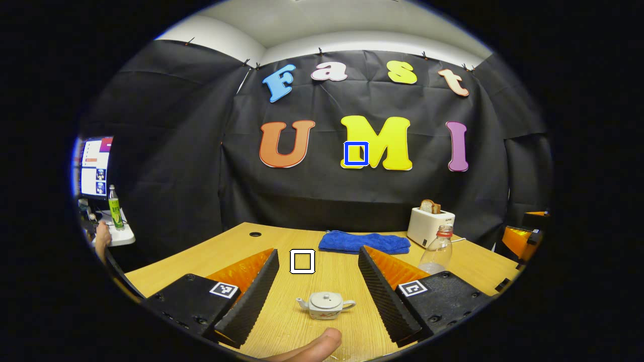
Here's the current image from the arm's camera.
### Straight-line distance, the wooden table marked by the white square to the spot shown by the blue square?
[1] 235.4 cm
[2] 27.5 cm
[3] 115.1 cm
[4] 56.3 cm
4

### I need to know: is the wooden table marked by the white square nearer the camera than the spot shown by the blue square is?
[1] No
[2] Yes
2

